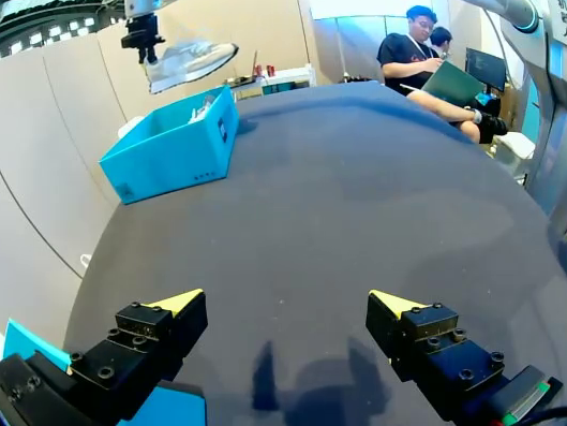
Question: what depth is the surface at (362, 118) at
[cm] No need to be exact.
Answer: 59 cm

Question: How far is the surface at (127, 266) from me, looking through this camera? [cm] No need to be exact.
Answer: 34 cm

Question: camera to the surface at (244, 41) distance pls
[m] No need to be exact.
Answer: 1.83 m

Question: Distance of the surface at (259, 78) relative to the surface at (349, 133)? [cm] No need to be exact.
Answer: 143 cm

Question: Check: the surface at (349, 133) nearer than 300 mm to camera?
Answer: No

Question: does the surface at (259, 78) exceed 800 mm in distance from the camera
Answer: Yes

